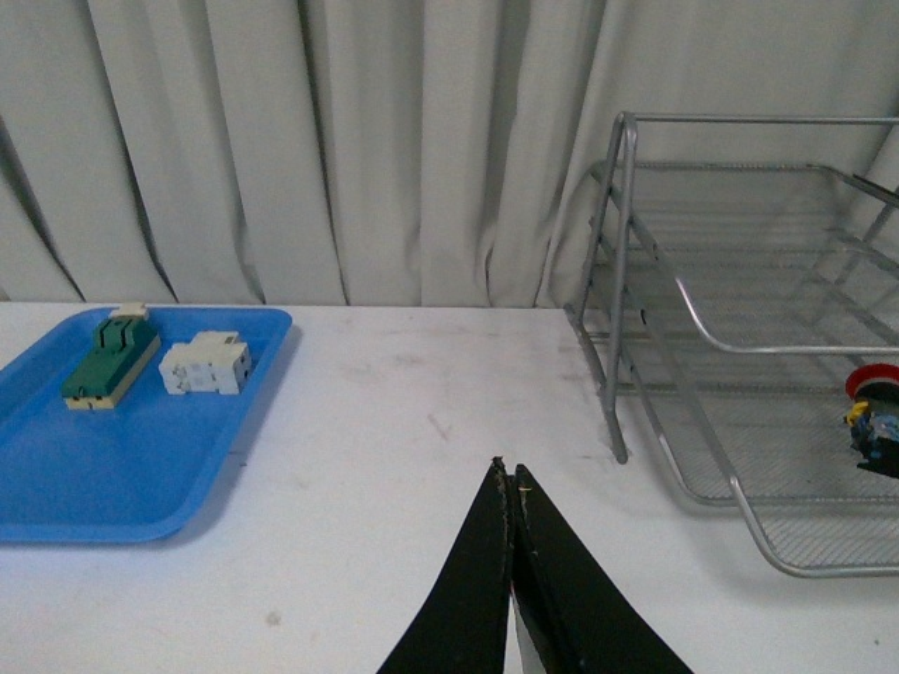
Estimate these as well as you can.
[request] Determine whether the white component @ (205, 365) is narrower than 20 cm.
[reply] Yes.
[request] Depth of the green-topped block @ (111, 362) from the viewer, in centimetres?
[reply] 54.9 cm.
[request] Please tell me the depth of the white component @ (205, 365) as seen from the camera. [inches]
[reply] 21.1 in.
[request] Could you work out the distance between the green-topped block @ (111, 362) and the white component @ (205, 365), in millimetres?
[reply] 101 mm.
